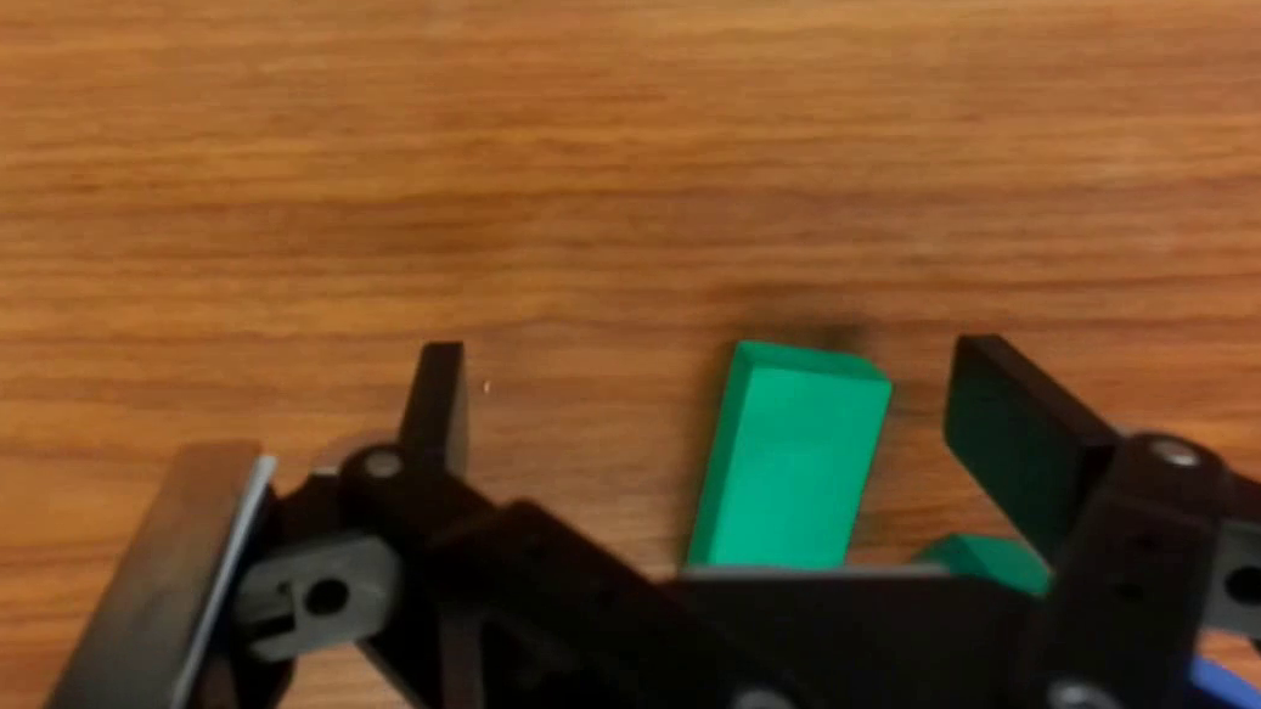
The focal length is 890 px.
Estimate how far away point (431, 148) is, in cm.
17.2
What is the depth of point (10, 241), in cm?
17.3
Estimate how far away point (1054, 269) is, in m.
0.184
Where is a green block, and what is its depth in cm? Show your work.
Position in the image: (806, 397)
Edge pixels: (713, 447), (865, 481)
Size in the image = sqrt((865 - 713)**2 + (481 - 447)**2) = 156 px
Real size ~ 3.0 cm
Depth = focal length * real size / size in the image = 890 * 3.0 / 156 = 17.1 cm
